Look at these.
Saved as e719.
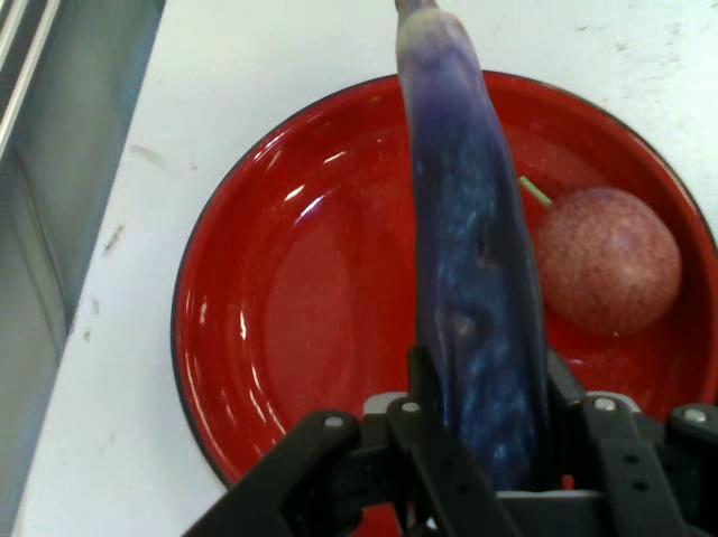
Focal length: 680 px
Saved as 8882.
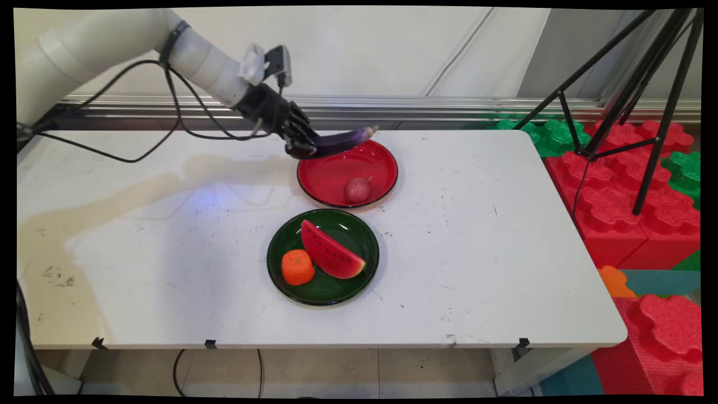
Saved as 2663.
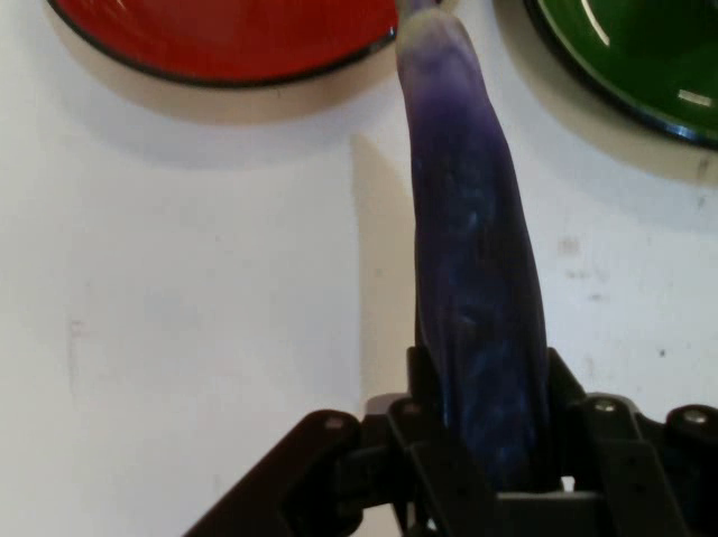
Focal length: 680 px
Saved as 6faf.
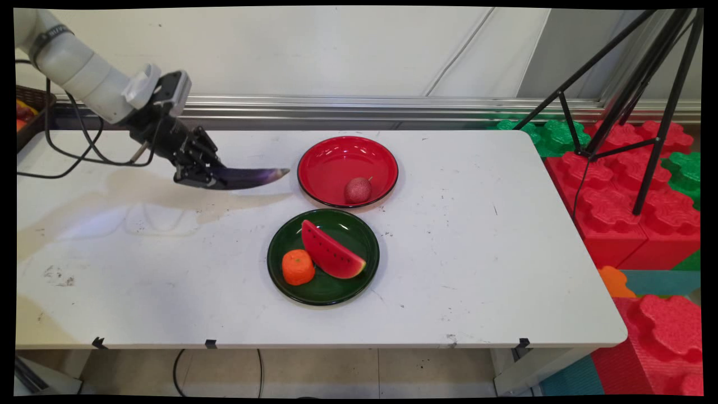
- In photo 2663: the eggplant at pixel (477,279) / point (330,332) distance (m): 0.160
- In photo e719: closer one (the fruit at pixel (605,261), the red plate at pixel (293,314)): fruit
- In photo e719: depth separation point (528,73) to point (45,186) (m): 0.253
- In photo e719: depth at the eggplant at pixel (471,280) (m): 0.166
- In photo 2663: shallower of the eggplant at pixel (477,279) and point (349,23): eggplant at pixel (477,279)
